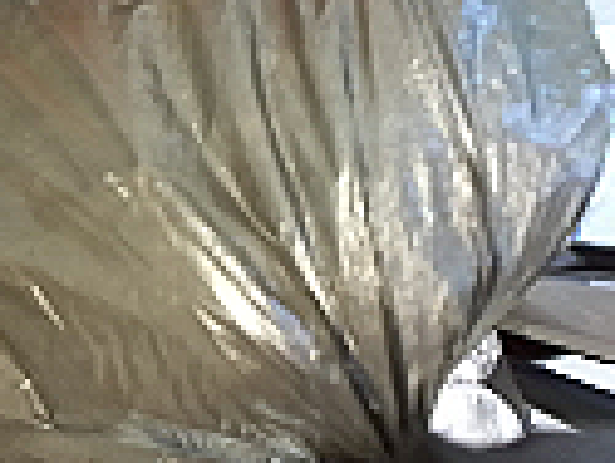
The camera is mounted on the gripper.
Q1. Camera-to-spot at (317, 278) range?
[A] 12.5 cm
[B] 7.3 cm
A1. [A]

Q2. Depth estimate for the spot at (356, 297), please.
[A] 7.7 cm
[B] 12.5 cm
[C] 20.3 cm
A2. [B]

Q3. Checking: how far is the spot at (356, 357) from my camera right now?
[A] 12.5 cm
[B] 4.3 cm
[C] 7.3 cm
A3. [A]

